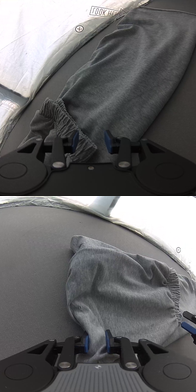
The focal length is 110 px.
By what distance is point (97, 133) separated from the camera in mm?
184

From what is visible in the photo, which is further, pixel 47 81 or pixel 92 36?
pixel 47 81

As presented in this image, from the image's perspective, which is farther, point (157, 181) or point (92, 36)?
point (92, 36)

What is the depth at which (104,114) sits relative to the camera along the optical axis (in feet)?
0.62

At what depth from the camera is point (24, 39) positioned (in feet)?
0.90

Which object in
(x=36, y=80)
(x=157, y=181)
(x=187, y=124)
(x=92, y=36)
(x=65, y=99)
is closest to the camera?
(x=157, y=181)

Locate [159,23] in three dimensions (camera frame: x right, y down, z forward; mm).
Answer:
(170, -206, 224)

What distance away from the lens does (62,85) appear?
33.3cm

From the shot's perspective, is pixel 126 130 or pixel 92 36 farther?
pixel 92 36

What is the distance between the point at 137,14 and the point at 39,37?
323 mm

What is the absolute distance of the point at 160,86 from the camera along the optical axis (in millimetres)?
162

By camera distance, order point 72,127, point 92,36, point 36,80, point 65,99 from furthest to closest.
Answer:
point 36,80
point 92,36
point 65,99
point 72,127

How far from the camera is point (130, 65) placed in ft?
0.72

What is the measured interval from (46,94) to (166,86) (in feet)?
1.18

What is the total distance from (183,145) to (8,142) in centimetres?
75.7

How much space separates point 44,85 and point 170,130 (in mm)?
434

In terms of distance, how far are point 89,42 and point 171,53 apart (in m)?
0.27

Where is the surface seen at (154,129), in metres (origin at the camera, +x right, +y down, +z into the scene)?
(0.084, 0.046, 0.148)

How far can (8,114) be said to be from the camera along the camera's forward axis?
0.45 metres

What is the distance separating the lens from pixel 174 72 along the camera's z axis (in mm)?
155

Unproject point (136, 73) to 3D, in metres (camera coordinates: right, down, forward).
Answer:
(0.069, -0.045, 0.189)

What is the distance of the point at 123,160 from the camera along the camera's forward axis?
59mm

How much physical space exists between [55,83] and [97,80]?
18.5 centimetres
